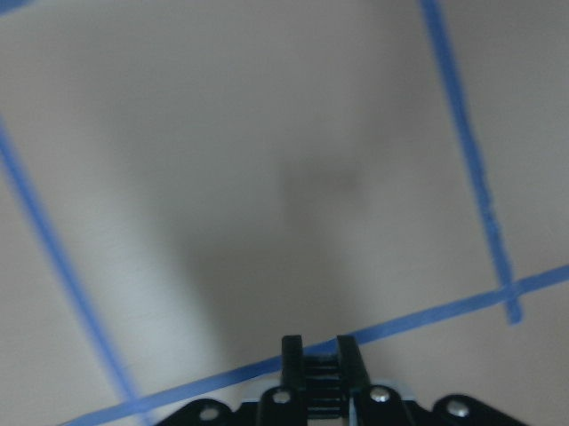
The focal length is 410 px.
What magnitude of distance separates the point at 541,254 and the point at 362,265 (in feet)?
0.375

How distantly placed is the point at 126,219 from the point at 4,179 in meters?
0.078

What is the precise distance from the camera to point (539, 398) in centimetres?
28.6

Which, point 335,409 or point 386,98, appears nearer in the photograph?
point 335,409

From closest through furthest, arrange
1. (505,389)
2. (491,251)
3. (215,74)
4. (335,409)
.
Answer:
1. (335,409)
2. (215,74)
3. (491,251)
4. (505,389)

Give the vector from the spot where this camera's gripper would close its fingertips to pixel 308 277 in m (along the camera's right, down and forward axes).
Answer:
(0.001, -0.017, 0.106)

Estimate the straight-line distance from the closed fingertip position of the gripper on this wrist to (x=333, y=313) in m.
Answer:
0.114

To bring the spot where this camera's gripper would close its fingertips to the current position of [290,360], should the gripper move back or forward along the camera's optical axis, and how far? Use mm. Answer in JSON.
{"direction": "back", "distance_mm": 23}

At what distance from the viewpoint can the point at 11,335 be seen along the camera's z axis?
0.276 metres

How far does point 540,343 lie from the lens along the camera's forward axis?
0.277 m

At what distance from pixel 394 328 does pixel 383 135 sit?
0.418ft

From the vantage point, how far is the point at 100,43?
0.235 meters

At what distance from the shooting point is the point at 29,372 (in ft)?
0.927

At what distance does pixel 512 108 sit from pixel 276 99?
13.9 centimetres

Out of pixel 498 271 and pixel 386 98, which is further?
pixel 498 271

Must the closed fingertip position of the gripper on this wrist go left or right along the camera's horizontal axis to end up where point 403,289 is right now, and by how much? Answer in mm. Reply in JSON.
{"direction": "right", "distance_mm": 63}

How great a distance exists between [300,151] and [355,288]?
0.096 m

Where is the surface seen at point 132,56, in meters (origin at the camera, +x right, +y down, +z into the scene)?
(-0.089, -0.091, 0.236)

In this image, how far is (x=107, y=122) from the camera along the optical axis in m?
0.245

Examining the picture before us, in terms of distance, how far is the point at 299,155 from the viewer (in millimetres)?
249

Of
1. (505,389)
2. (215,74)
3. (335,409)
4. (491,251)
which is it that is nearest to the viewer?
(335,409)

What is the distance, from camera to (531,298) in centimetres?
26.9

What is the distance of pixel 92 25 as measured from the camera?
0.232 meters

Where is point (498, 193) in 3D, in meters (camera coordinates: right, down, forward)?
(0.130, -0.013, 0.253)

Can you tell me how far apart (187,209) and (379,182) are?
4.71 inches

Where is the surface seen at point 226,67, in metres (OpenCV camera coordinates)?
(-0.035, -0.085, 0.237)

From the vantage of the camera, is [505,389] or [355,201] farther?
[505,389]
